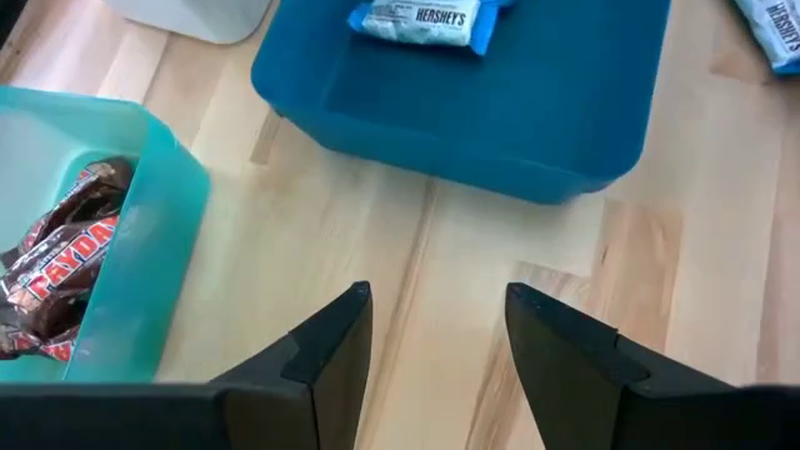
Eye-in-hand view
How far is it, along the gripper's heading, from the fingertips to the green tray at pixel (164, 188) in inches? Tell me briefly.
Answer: About 4.4 in, forward only.
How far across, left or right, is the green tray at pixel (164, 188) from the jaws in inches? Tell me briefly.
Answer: Approximately 5.4 in to the left.
